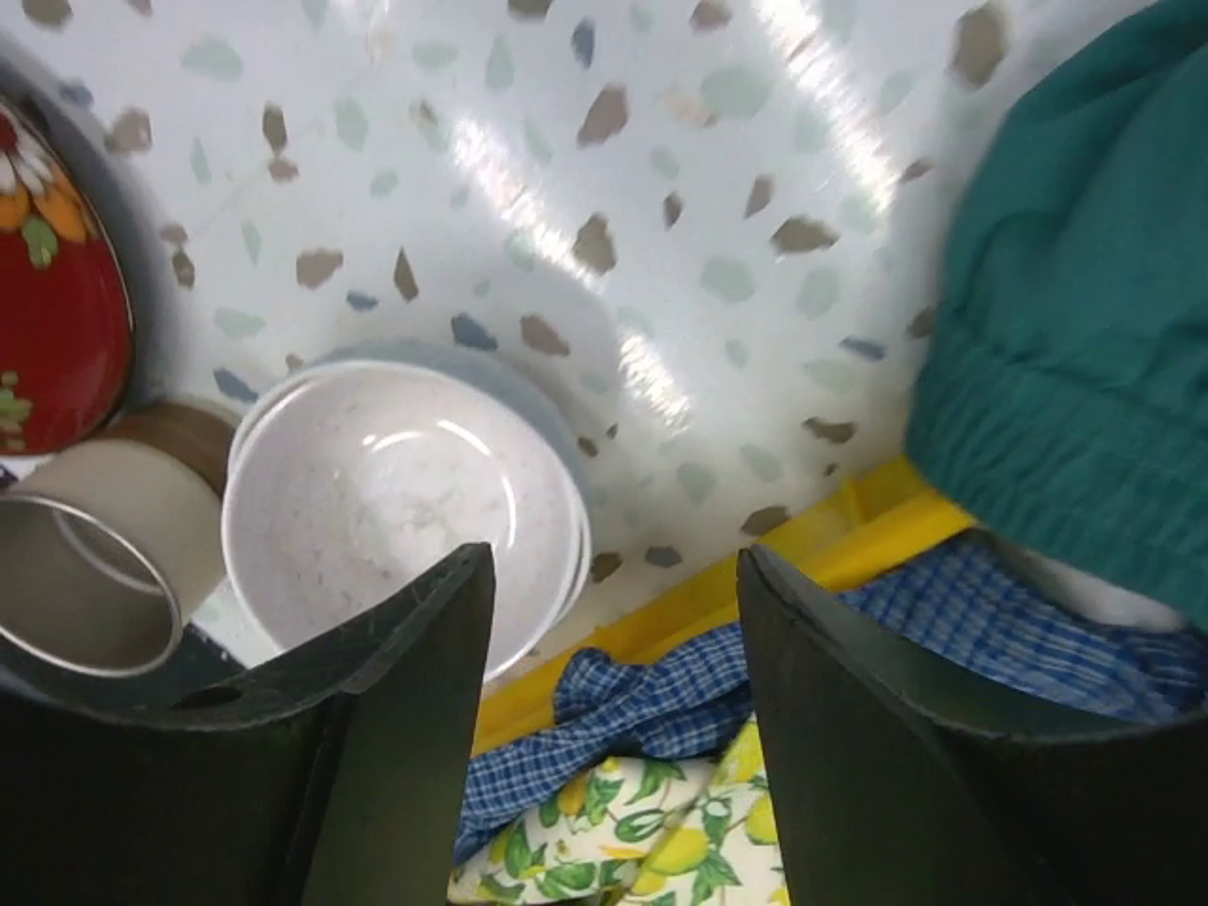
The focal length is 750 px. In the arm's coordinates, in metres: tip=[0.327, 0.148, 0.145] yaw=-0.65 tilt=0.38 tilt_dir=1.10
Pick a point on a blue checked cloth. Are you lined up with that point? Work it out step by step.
Blue checked cloth: at (954, 599)
Where the gripper would land: (643, 332)
Gap right in the image: about 0.100 m
Gap up in the image: about -0.059 m
Image right, in the arm's axes = (cos(yaw), sin(yaw)) = (cos(-0.65), sin(-0.65)) = (0.796, -0.605)
Image up, in the arm's axes = (-sin(yaw), cos(yaw)) = (0.605, 0.796)
Move = gap right * image right + gap up * image up = 0.100 * (0.796, -0.605) + (-0.059) * (0.605, 0.796) = (0.044, -0.107) m
Target = tip + move = (0.327, 0.148) + (0.044, -0.107) = (0.371, 0.041) m
Distance to move = sqrt(0.044^2 + (-0.107)^2) = 0.116 m
Lined up (within 0.02 m)? 0.116 >= 0.02, so no
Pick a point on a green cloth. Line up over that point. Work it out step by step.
Green cloth: at (1059, 419)
Where the gripper would land: (643, 332)
Gap right in the image: about 0.113 m
Gap up in the image: about 0.004 m
Image right, in the arm's axes = (cos(yaw), sin(yaw)) = (cos(-0.65), sin(-0.65)) = (0.796, -0.605)
Image up, in the arm's axes = (-sin(yaw), cos(yaw)) = (0.605, 0.796)
Move = gap right * image right + gap up * image up = 0.113 * (0.796, -0.605) + 0.004 * (0.605, 0.796) = (0.092, -0.065) m
Target = tip + move = (0.327, 0.148) + (0.092, -0.065) = (0.419, 0.083) m
Distance to move = sqrt(0.092^2 + (-0.065)^2) = 0.113 m
Lined up to begin with (within 0.02 m)? 0.113 >= 0.02, so no
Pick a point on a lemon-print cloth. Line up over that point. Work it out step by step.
Lemon-print cloth: at (638, 831)
Where the gripper would land: (643, 332)
Gap right in the image: about 0.004 m
Gap up in the image: about -0.148 m
Image right, in the arm's axes = (cos(yaw), sin(yaw)) = (cos(-0.65), sin(-0.65)) = (0.796, -0.605)
Image up, in the arm's axes = (-sin(yaw), cos(yaw)) = (0.605, 0.796)
Move = gap right * image right + gap up * image up = 0.004 * (0.796, -0.605) + (-0.148) * (0.605, 0.796) = (-0.086, -0.120) m
Target = tip + move = (0.327, 0.148) + (-0.086, -0.120) = (0.241, 0.028) m
Distance to move = sqrt((-0.086)^2 + (-0.120)^2) = 0.148 m
Lined up to begin with (within 0.02 m)? 0.148 >= 0.02, so no
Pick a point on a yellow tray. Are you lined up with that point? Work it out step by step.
Yellow tray: at (882, 518)
Where the gripper would land: (643, 332)
Gap right in the image: about 0.079 m
Gap up in the image: about -0.041 m
Image right, in the arm's axes = (cos(yaw), sin(yaw)) = (cos(-0.65), sin(-0.65)) = (0.796, -0.605)
Image up, in the arm's axes = (-sin(yaw), cos(yaw)) = (0.605, 0.796)
Move = gap right * image right + gap up * image up = 0.079 * (0.796, -0.605) + (-0.041) * (0.605, 0.796) = (0.038, -0.080) m
Target = tip + move = (0.327, 0.148) + (0.038, -0.080) = (0.365, 0.068) m
Distance to move = sqrt(0.038^2 + (-0.080)^2) = 0.089 m
Lined up (within 0.02 m)? 0.089 >= 0.02, so no
